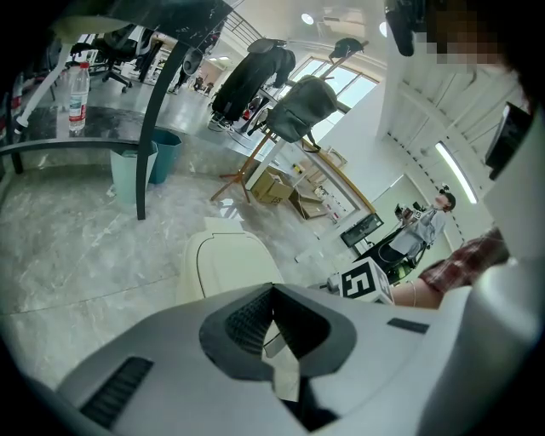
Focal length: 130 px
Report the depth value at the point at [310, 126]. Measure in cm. 74.5 cm
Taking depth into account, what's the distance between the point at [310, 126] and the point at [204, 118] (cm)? 126.9 cm
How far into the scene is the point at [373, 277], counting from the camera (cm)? 13.9 cm
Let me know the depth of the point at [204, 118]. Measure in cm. 118.3 cm
